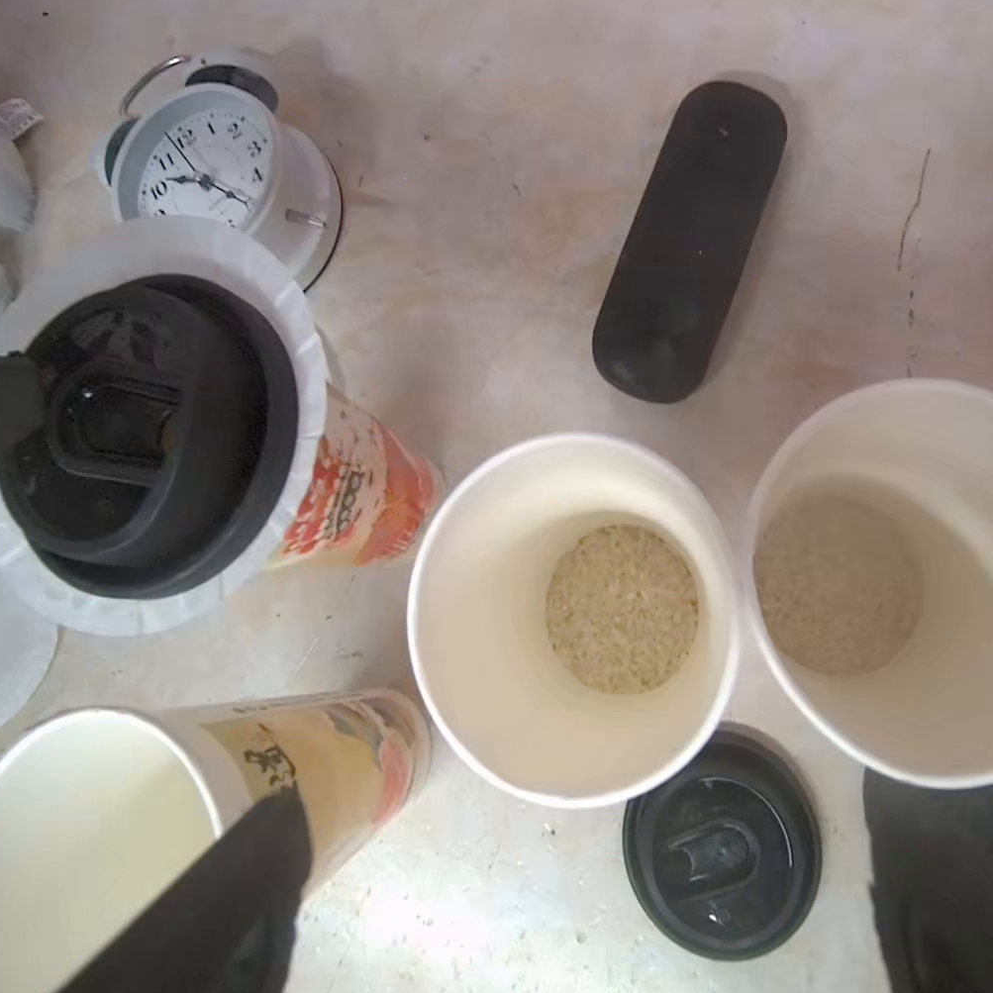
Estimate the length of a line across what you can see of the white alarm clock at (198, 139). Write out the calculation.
Real span ≈ 12.9 cm
Edges: (119, 110), (340, 193)
Apparent span = √((340 - 119)² + (193 - 110)²) = 236 px
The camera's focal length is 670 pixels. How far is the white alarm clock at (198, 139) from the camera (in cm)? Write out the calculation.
Depth = focal length · real span / apparent span = 670 · 12.9 / 236 = 36.6 cm
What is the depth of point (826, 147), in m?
0.366
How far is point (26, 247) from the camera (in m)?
0.442
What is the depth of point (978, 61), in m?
0.361
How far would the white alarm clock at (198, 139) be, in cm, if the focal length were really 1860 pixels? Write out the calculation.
Depth = focal length · real span / apparent span = 1860 · 12.9 / 236 = 101.7 cm
